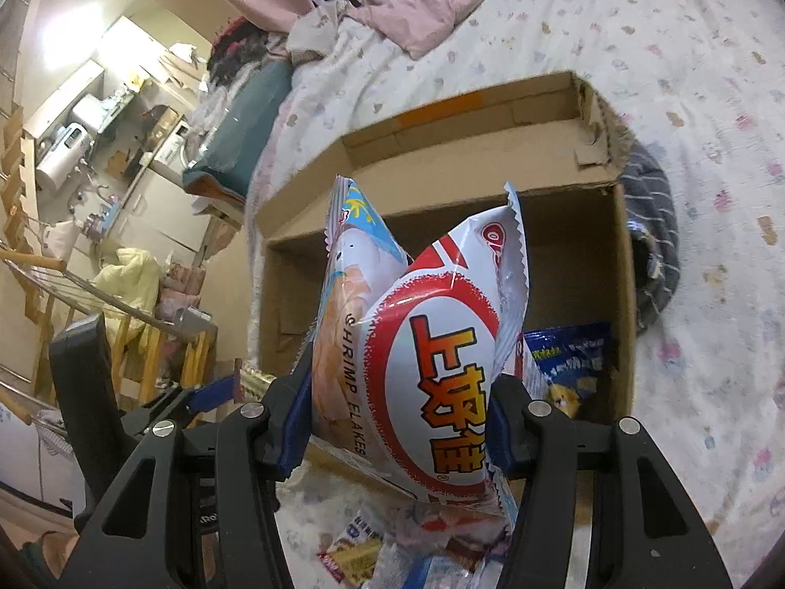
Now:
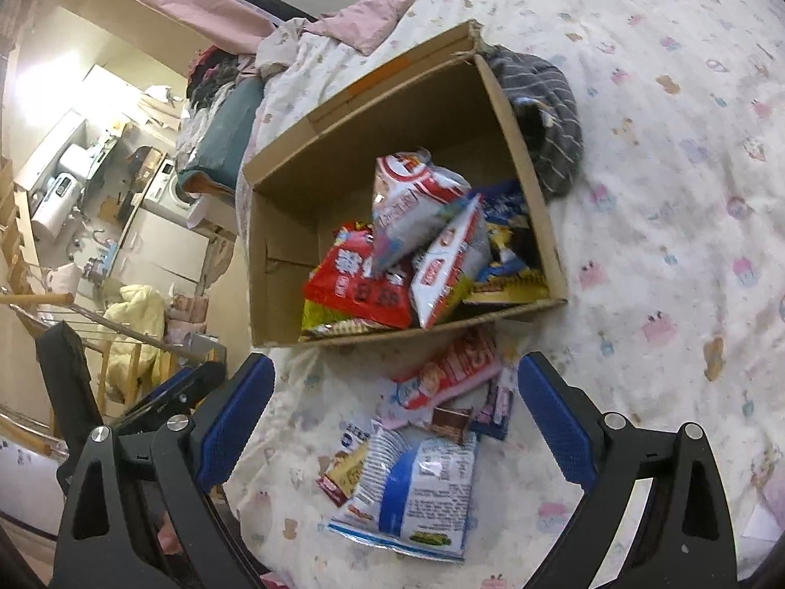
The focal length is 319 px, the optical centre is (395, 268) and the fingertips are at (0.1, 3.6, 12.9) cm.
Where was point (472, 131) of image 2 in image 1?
[555, 235]
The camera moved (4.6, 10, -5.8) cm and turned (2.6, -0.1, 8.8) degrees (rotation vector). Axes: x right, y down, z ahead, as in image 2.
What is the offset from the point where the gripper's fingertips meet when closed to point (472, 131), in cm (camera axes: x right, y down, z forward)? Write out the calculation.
In image 1: (555, 235)
Lens distortion: too large to triangulate
Estimated depth: about 28.2 cm
Right of the camera: about 7.4 cm
Down from the camera: about -13.2 cm
Offset = (right, down, depth) - fingertips = (7.4, -13.2, 28.2) - (0.1, 3.6, 12.9) = (7.3, -16.8, 15.3) cm
Would closing now pinch that exact spot? no
